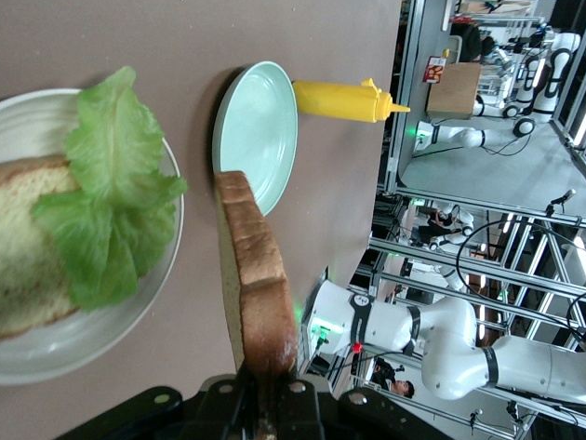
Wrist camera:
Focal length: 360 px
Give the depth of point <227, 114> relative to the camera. About 39.2 centimetres
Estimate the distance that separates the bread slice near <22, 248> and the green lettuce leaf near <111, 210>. About 6.1 centimetres
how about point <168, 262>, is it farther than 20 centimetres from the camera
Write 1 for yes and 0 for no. 1
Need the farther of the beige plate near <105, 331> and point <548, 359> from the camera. Point <548, 359>
